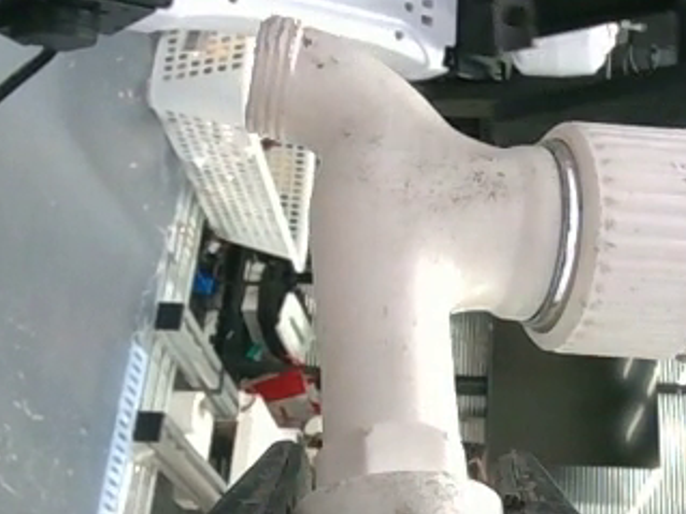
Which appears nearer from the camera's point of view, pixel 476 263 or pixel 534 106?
pixel 476 263

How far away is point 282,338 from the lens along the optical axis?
13.157ft

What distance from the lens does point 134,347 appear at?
0.862 meters

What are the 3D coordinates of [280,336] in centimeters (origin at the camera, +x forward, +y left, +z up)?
(400.9, 26.0, -34.6)

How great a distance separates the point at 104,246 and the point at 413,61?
0.354m

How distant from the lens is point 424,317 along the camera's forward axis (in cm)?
12.8

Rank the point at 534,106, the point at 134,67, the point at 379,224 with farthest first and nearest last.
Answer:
1. the point at 134,67
2. the point at 534,106
3. the point at 379,224

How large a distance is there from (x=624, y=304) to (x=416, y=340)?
0.037 metres

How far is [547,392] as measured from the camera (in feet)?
12.419

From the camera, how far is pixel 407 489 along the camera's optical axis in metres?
0.108

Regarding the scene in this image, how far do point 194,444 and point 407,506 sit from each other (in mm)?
897

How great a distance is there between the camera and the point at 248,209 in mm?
1012

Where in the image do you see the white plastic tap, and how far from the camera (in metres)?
[379, 308], 0.128 metres

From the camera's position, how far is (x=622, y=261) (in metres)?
0.136

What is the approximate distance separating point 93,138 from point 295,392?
9.866 ft

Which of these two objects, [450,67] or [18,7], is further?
[450,67]

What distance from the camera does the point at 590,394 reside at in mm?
3766

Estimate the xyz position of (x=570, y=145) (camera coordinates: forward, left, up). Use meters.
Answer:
(0.142, -0.035, 0.017)
